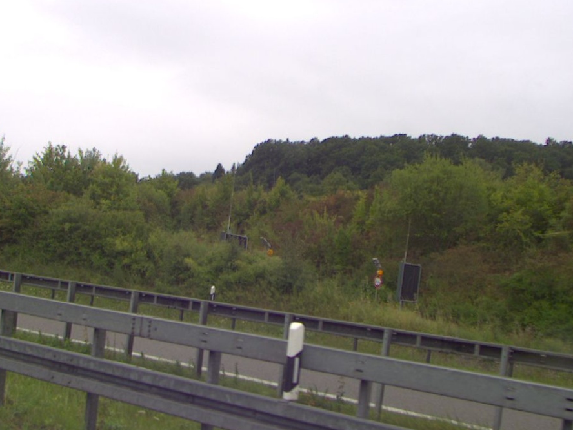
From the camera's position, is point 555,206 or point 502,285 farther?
point 555,206

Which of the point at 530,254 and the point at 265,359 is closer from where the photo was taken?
the point at 265,359

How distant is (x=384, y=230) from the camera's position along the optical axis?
55183 millimetres

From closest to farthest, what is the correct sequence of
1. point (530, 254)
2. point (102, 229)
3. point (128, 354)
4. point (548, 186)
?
point (128, 354) < point (102, 229) < point (530, 254) < point (548, 186)

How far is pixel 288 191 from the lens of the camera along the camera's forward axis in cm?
7644

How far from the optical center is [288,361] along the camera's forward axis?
4.79 m

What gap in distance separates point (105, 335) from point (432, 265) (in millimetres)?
48172

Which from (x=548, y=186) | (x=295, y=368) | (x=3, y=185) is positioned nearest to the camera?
(x=295, y=368)

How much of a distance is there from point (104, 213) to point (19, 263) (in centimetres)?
495

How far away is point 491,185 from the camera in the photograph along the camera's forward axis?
56.7 metres

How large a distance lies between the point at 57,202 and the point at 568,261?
29.7 m

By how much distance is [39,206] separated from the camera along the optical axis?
100ft

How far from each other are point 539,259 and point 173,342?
39386 millimetres

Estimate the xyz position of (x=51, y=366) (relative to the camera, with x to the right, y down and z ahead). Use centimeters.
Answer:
(-219, 135, 563)

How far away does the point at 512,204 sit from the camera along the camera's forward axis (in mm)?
50428

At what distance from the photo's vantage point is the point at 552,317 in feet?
127

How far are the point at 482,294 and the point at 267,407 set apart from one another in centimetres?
3800

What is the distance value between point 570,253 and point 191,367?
4162 centimetres

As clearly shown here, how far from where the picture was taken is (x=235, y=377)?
28.4 ft

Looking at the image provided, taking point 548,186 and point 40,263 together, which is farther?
point 548,186

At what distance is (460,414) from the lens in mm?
7189

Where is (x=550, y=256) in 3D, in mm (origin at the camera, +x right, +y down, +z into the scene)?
(17972, 2894, 46248)

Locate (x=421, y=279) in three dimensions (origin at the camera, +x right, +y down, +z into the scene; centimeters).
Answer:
(895, 431, 4417)
